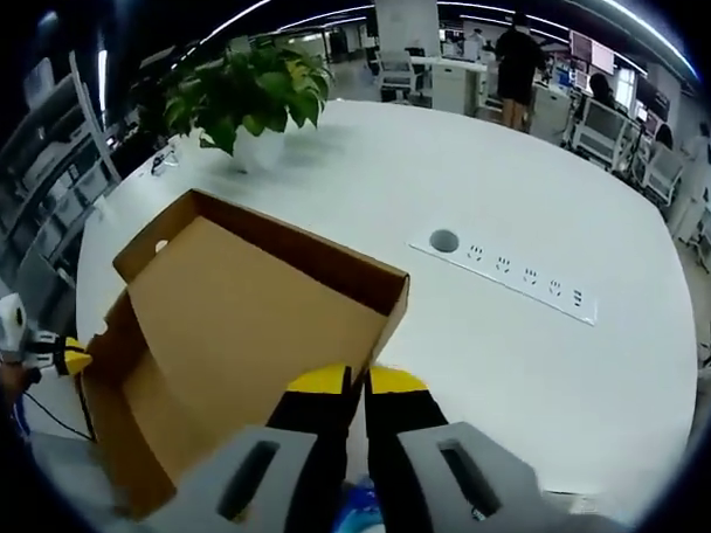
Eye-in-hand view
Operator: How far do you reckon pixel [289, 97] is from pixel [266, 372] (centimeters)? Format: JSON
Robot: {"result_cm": 46.0}
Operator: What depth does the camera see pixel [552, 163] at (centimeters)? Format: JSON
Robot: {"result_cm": 43.3}
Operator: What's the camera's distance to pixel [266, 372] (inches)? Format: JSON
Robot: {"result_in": 5.7}
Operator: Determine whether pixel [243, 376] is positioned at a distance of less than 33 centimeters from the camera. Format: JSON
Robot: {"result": true}
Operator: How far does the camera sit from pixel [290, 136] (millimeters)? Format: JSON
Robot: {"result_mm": 636}
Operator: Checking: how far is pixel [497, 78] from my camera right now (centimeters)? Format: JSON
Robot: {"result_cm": 167.2}
